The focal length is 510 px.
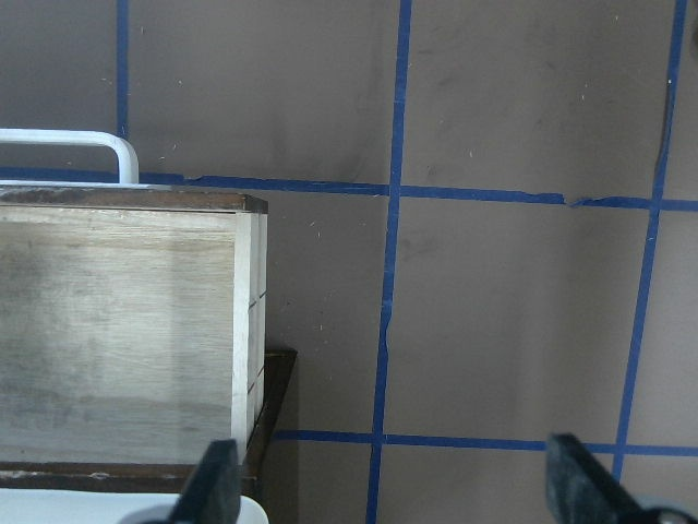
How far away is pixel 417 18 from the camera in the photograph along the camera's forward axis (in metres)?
0.435

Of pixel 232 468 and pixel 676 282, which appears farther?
pixel 676 282

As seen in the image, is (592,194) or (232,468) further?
(592,194)

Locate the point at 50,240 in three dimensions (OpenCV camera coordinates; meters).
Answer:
(-0.203, -0.016, 0.342)

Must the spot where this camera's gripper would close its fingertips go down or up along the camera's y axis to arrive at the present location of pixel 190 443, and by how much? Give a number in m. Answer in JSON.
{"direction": "down", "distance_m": 0.068}

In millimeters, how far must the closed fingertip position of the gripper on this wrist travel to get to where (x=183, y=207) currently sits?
179

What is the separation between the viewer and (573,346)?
48.1cm

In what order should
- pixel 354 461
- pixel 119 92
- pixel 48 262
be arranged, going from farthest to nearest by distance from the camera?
1. pixel 354 461
2. pixel 119 92
3. pixel 48 262

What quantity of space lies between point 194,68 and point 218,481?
0.403m

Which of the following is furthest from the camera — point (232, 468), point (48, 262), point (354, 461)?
point (354, 461)

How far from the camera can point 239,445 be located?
30.4cm

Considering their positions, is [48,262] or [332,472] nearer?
[48,262]

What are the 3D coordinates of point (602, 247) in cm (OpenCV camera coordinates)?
(23.2, -1.5, 46.7)

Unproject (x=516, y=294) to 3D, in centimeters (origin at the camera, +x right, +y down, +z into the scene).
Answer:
(15.5, 2.8, 47.3)

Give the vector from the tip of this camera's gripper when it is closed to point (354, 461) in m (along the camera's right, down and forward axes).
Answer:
(-0.008, 0.136, 0.338)

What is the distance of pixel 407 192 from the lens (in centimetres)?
45.9

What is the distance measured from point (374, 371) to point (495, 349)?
117mm

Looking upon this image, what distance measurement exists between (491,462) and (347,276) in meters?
0.234

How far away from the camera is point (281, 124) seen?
449 millimetres

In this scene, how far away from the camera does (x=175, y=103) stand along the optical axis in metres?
0.446

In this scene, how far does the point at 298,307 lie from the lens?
0.475 m

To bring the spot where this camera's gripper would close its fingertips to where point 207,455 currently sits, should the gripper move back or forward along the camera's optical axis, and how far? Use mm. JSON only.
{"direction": "back", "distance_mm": 26}

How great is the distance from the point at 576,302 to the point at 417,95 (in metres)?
0.242

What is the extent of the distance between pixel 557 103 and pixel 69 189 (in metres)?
0.391

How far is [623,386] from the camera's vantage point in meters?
0.487

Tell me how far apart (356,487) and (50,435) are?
0.923 feet

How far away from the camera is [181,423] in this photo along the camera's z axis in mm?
354
